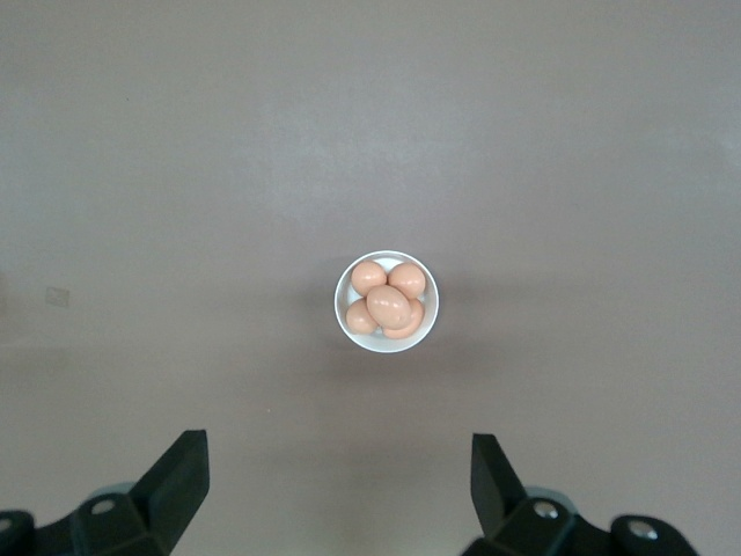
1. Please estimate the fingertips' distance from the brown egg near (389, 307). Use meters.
0.321
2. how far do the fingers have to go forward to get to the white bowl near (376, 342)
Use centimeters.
35.7
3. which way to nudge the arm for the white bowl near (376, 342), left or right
right
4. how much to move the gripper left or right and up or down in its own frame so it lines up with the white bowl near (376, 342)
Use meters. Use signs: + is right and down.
[0.018, 0.055]
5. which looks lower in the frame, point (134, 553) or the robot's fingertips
point (134, 553)
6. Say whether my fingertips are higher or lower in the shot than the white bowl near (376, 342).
lower
